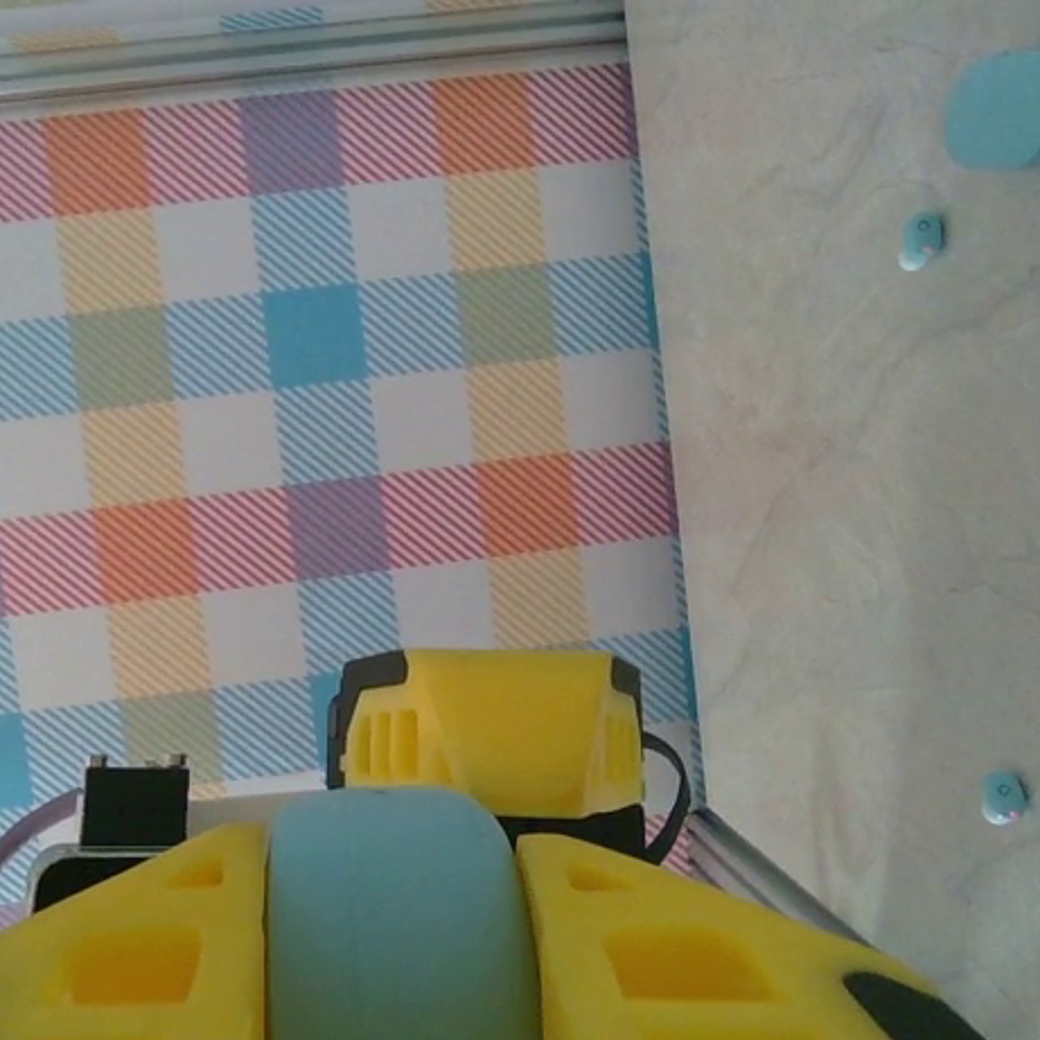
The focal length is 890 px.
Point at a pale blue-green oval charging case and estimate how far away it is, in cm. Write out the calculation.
Location: (1034, 107)
Endpoints: (1030, 50), (1030, 165)
Span in the image = 165 - 50 = 115 px
True span ~ 3.9 cm
Distance = focal length * true span / span in the image = 890 * 3.9 / 115 = 30.2 cm
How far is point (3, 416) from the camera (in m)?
0.80
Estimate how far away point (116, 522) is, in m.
0.80
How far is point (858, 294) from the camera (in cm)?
46.8
